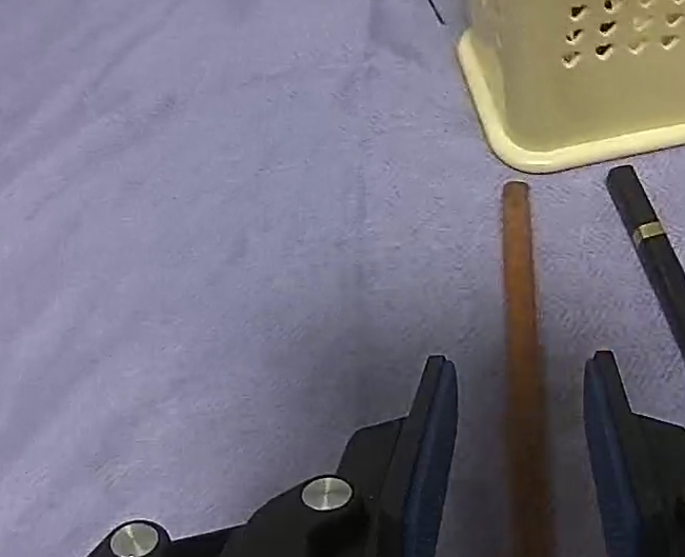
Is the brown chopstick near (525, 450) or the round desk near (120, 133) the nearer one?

The brown chopstick, it seems.

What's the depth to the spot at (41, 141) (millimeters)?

Looks like 208 mm.

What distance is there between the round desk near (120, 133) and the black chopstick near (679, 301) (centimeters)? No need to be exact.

It comes to 17 cm.

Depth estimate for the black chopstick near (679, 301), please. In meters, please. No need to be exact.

About 0.14 m from the camera.

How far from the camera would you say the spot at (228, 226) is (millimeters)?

It's about 175 mm away.

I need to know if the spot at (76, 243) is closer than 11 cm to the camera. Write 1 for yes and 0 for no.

0

